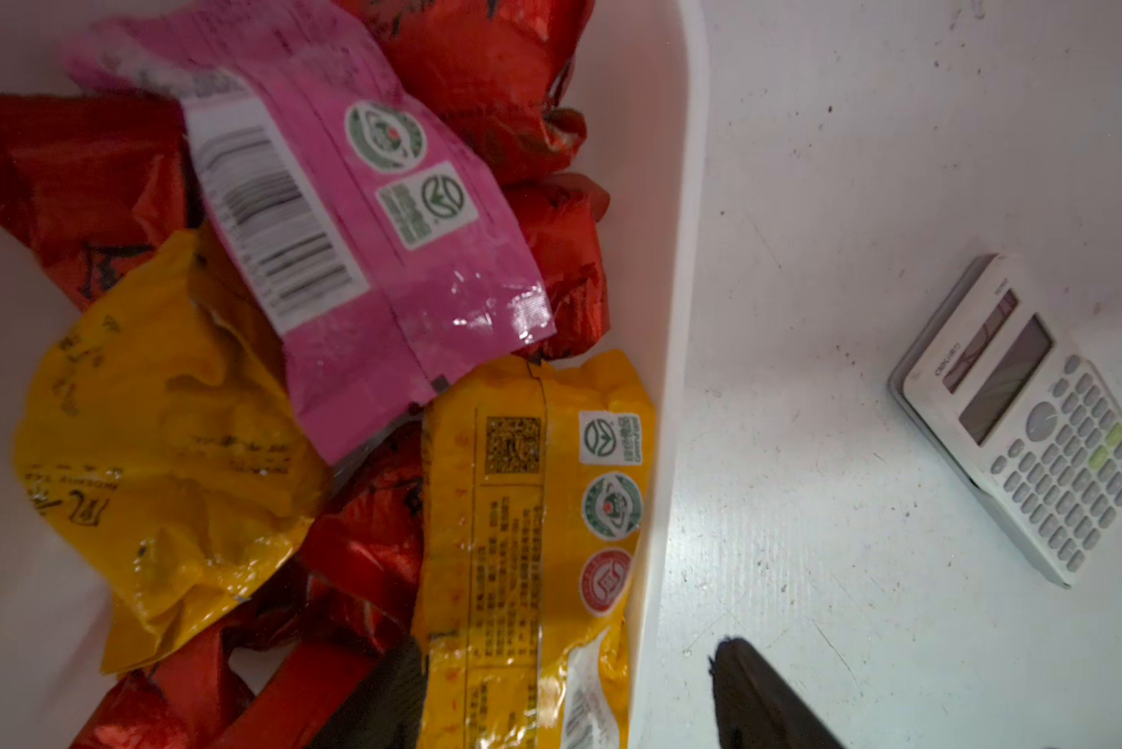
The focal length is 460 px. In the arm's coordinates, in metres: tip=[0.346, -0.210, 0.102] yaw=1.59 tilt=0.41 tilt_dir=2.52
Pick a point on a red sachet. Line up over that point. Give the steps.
Red sachet: pixel (70, 166)
Spot straight below the gripper: (556, 638)
Gap right in the image ≈ -0.100 m
Gap up in the image ≈ 0.098 m
Image right, in the arm's axes = (cos(yaw), sin(yaw)) = (cos(1.59), sin(1.59)) = (-0.019, 1.000)
Image up, in the arm's axes = (-sin(yaw), cos(yaw)) = (-1.000, -0.019)
Move = gap right · image right + gap up · image up = -0.100 · (-0.019, 1.000) + 0.098 · (-1.000, -0.019) = (-0.096, -0.102) m
Target = tip + move = (0.346, -0.210) + (-0.096, -0.102) = (0.250, -0.312) m
Length of the move = √((-0.096)² + (-0.102)²) = 0.140 m
Already lined up (within 0.02 m)? 0.140 ≥ 0.02, so no
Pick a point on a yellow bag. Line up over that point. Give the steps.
Yellow bag: pixel (540, 452)
Spot straight below the gripper: (556, 638)
Gap right in the image ≈ -0.002 m
Gap up in the image ≈ 0.039 m
Image right, in the arm's axes = (cos(yaw), sin(yaw)) = (cos(1.59), sin(1.59)) = (-0.019, 1.000)
Image up, in the arm's axes = (-sin(yaw), cos(yaw)) = (-1.000, -0.019)
Move = gap right · image right + gap up · image up = -0.002 · (-0.019, 1.000) + 0.039 · (-1.000, -0.019) = (-0.039, -0.003) m
Target = tip + move = (0.346, -0.210) + (-0.039, -0.003) = (0.307, -0.213) m
Length of the move = √((-0.039)² + (-0.003)²) = 0.039 m
Already lined up (within 0.02 m)? 0.039 ≥ 0.02, so no
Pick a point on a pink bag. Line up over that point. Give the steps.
Pink bag: pixel (362, 215)
Spot straight below the gripper: (556, 638)
Gap right in the image ≈ -0.035 m
Gap up in the image ≈ 0.084 m
Image right, in the arm's axes = (cos(yaw), sin(yaw)) = (cos(1.59), sin(1.59)) = (-0.019, 1.000)
Image up, in the arm's axes = (-sin(yaw), cos(yaw)) = (-1.000, -0.019)
Move = gap right · image right + gap up · image up = -0.035 · (-0.019, 1.000) + 0.084 · (-1.000, -0.019) = (-0.083, -0.037) m
Target = tip + move = (0.346, -0.210) + (-0.083, -0.037) = (0.263, -0.247) m
Length of the move = √((-0.083)² + (-0.037)²) = 0.091 m
Already lined up (within 0.02 m)? 0.091 ≥ 0.02, so no
